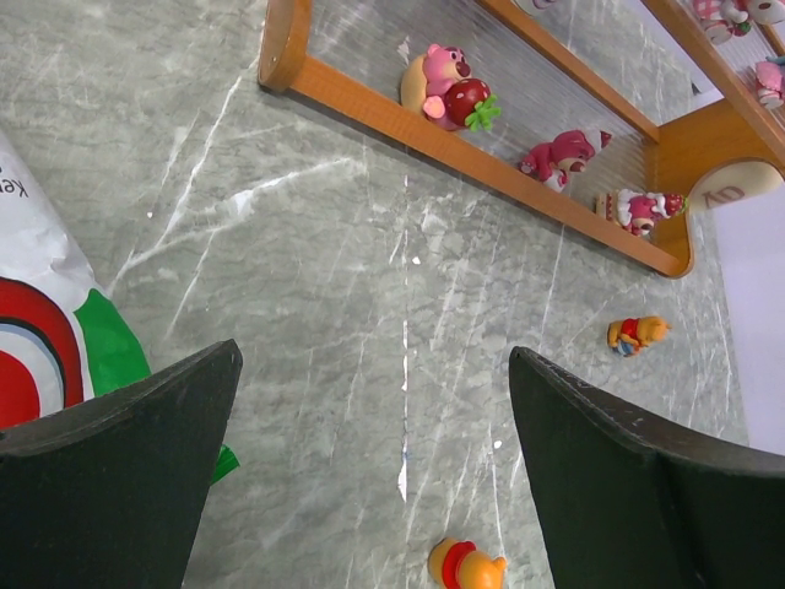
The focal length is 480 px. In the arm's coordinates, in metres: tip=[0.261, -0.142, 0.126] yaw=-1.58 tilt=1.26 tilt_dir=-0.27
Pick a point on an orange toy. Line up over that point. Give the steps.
Orange toy: at (459, 565)
Where the gripper would land: (232, 383)
Offset right in the picture: about 0.130 m
Offset up in the picture: about -0.092 m
Picture right, in the arm's axes = (cos(yaw), sin(yaw)) = (cos(-1.58), sin(-1.58)) = (-0.009, -1.000)
Picture up, in the arm's axes = (-sin(yaw), cos(yaw)) = (1.000, -0.009)
Move = offset right * picture right + offset up * picture up = 0.130 * (-0.009, -1.000) + (-0.092) * (1.000, -0.009) = (-0.093, -0.129) m
New position = tip + move = (0.261, -0.142) + (-0.093, -0.129) = (0.168, -0.271) m
Length of the move = sqrt((-0.093)^2 + (-0.129)^2) = 0.159 m
Already lined up (within 0.02 m)? 0.159 >= 0.02, so no
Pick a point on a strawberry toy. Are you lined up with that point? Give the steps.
Strawberry toy: at (470, 103)
Where the gripper would land: (232, 383)
Offset right in the picture: about 0.112 m
Offset up in the picture: about 0.183 m
Picture right, in the arm's axes = (cos(yaw), sin(yaw)) = (cos(-1.58), sin(-1.58)) = (-0.009, -1.000)
Picture up, in the arm's axes = (-sin(yaw), cos(yaw)) = (1.000, -0.009)
Move = offset right * picture right + offset up * picture up = 0.112 * (-0.009, -1.000) + 0.183 * (1.000, -0.009) = (0.182, -0.114) m
New position = tip + move = (0.261, -0.142) + (0.182, -0.114) = (0.443, -0.256) m
Length of the move = sqrt(0.182^2 + (-0.114)^2) = 0.215 m
Lined up (within 0.02 m)? 0.215 >= 0.02, so no
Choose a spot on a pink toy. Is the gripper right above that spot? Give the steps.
Pink toy: at (548, 162)
Where the gripper would land: (232, 383)
Offset right in the picture: about 0.234 m
Offset up in the picture: about 0.199 m
Picture right, in the arm's axes = (cos(yaw), sin(yaw)) = (cos(-1.58), sin(-1.58)) = (-0.009, -1.000)
Picture up, in the arm's axes = (-sin(yaw), cos(yaw)) = (1.000, -0.009)
Move = offset right * picture right + offset up * picture up = 0.234 * (-0.009, -1.000) + 0.199 * (1.000, -0.009) = (0.197, -0.236) m
New position = tip + move = (0.261, -0.142) + (0.197, -0.236) = (0.458, -0.378) m
Length of the move = sqrt(0.197^2 + (-0.236)^2) = 0.307 m
Lined up (within 0.02 m)? 0.307 >= 0.02, so no
